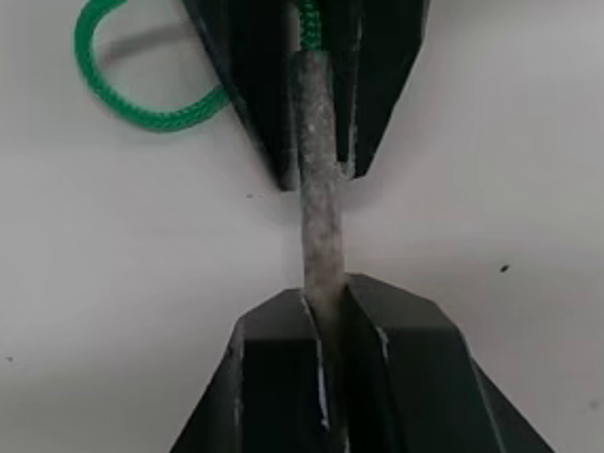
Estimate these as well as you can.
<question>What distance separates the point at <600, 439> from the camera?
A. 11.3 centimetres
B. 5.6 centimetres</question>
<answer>A</answer>
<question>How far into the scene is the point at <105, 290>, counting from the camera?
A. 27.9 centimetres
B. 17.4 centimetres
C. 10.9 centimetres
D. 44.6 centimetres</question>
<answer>C</answer>
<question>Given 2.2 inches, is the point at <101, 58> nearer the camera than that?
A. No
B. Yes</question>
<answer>A</answer>
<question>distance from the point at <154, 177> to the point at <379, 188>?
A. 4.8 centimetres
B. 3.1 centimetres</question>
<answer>B</answer>
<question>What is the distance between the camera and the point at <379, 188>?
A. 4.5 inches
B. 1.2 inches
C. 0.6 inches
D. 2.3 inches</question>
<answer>A</answer>
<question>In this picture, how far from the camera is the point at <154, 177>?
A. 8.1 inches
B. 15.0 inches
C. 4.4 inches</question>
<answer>C</answer>
